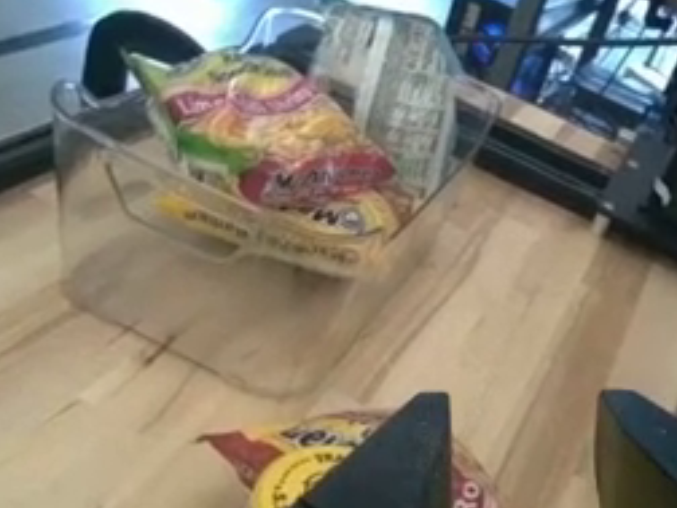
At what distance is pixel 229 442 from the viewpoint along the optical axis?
35.4 centimetres

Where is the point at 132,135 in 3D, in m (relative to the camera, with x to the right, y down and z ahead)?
(-0.104, -0.061, 0.472)

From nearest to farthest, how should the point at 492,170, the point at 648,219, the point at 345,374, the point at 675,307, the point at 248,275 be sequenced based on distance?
the point at 248,275
the point at 345,374
the point at 675,307
the point at 648,219
the point at 492,170

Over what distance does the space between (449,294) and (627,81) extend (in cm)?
276.4

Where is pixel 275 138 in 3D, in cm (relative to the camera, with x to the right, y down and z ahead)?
(-3.2, -6.2, 47.9)

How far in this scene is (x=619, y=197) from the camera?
690mm

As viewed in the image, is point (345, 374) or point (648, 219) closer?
point (345, 374)

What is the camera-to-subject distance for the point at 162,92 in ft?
1.541

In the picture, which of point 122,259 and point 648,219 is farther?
point 648,219

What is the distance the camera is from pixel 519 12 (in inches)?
80.37

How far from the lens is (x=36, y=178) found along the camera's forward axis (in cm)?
55.2

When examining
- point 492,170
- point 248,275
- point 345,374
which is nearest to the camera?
point 248,275

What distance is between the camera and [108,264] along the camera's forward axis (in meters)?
0.447

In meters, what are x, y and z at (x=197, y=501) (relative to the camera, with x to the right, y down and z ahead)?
(-0.059, 0.106, 0.379)

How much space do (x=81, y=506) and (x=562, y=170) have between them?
49.3 centimetres

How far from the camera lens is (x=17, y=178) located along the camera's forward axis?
21.38 inches

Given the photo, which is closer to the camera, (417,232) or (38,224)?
(38,224)

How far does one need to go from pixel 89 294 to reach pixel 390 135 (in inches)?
8.13

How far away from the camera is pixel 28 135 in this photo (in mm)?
568

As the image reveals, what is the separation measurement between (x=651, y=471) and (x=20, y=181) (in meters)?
0.516

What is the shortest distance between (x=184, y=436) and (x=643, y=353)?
0.308 metres

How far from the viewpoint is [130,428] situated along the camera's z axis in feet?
1.328

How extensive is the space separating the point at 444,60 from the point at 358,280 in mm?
173
